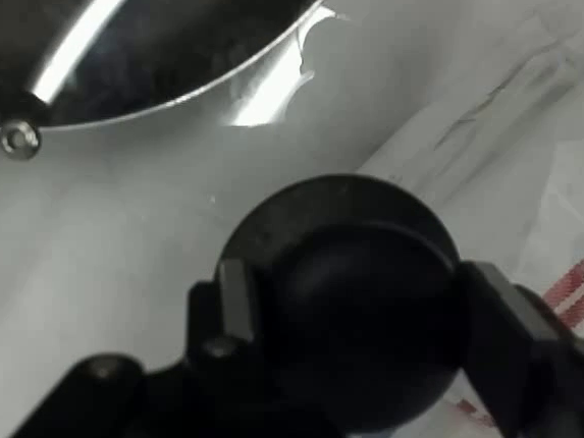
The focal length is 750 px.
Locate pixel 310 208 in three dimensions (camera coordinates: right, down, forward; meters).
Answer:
(0.004, -0.002, 0.172)

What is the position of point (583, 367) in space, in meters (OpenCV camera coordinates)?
(0.047, 0.024, 0.128)

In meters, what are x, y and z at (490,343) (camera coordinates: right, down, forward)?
(0.040, 0.025, 0.156)

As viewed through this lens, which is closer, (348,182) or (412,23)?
(348,182)

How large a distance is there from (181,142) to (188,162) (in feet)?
0.033

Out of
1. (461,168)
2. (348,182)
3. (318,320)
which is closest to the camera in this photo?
(318,320)

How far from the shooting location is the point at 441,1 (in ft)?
1.167

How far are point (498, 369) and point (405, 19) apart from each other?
9.34 inches

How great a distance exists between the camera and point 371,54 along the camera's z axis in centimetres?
35.4

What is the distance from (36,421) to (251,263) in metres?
0.071

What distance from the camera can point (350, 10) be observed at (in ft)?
1.146

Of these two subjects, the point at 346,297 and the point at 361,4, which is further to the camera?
the point at 361,4

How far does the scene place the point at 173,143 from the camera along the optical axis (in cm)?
34.7

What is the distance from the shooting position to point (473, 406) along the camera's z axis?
0.388m

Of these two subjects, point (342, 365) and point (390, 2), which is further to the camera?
point (390, 2)

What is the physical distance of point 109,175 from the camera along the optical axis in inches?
13.57

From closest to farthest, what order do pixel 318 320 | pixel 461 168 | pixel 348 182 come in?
1. pixel 318 320
2. pixel 348 182
3. pixel 461 168

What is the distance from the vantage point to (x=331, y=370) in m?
0.161

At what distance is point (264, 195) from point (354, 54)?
0.255ft

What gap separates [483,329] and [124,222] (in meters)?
0.226

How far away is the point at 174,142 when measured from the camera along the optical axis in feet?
1.138

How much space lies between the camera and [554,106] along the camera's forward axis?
33.1 cm
